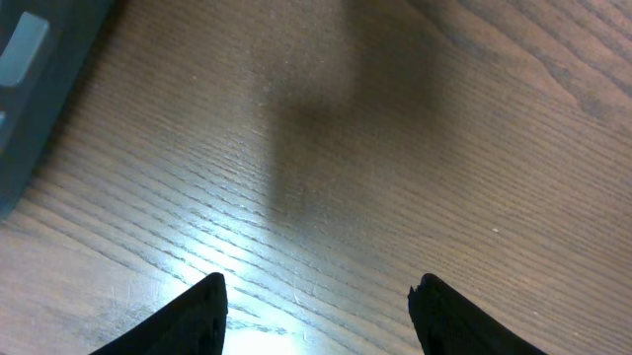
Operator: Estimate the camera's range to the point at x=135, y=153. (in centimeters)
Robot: The camera is 16.6 cm from the point at x=135, y=153.
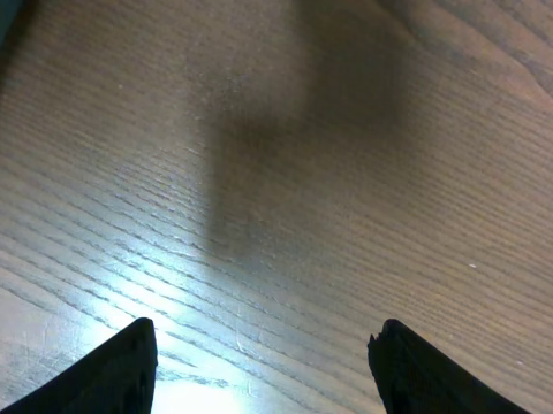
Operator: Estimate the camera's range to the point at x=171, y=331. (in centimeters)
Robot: The camera is 17.4 cm from the point at x=171, y=331.
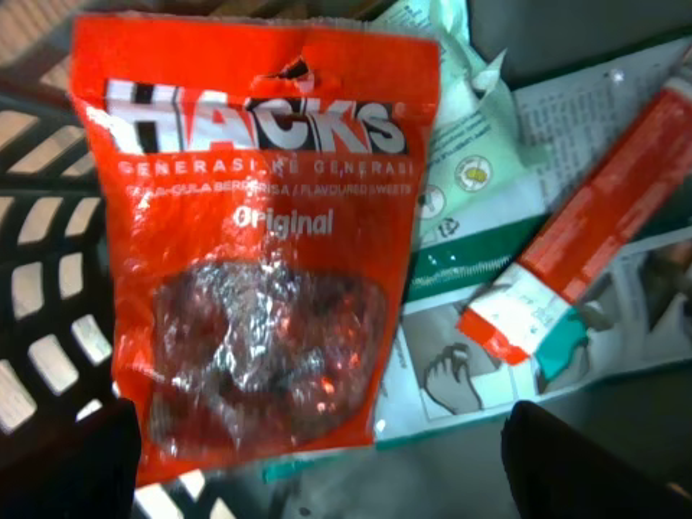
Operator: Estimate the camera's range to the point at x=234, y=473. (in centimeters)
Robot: The camera is 21.3 cm from the point at x=234, y=473.
